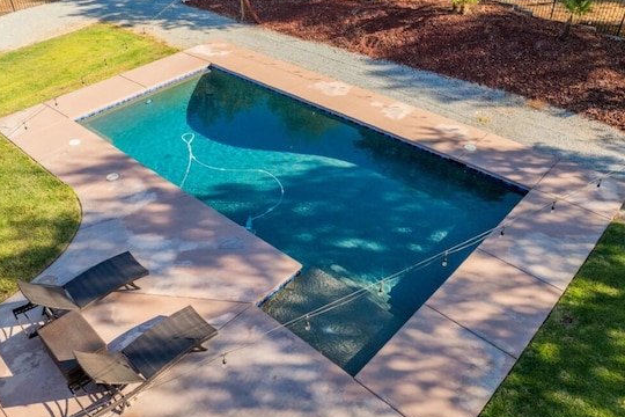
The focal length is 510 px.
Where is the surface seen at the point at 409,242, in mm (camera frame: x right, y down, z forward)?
(2341, 825, 12457)

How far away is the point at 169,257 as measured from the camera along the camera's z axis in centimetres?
1139

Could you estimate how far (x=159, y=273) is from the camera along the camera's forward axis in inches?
433

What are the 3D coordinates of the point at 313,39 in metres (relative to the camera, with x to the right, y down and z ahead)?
(0.02, -7.11, 21.29)

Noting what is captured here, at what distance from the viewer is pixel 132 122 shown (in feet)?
55.3

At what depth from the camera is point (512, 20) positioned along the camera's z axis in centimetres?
2011

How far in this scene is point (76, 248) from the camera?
1161 centimetres

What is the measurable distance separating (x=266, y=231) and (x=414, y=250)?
3.65 meters

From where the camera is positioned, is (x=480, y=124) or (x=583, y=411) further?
(x=480, y=124)

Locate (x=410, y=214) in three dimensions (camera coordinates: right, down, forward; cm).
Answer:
(253, 16, 1329)

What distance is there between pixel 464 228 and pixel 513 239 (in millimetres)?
1256

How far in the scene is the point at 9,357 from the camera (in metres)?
9.31

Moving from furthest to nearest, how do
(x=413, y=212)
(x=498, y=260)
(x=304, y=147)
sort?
(x=304, y=147)
(x=413, y=212)
(x=498, y=260)

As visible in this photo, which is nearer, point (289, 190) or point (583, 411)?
point (583, 411)

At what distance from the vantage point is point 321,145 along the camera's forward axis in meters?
15.8

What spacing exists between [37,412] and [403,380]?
6.26 metres

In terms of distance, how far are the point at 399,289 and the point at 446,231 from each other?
2398mm

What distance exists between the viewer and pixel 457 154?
47.4ft

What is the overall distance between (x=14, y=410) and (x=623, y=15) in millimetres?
25129

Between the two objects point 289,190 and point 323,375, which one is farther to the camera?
point 289,190

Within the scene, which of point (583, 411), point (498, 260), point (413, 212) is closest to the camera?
point (583, 411)

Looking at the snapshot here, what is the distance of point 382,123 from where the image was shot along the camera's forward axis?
52.0 ft

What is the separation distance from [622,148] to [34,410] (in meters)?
15.7
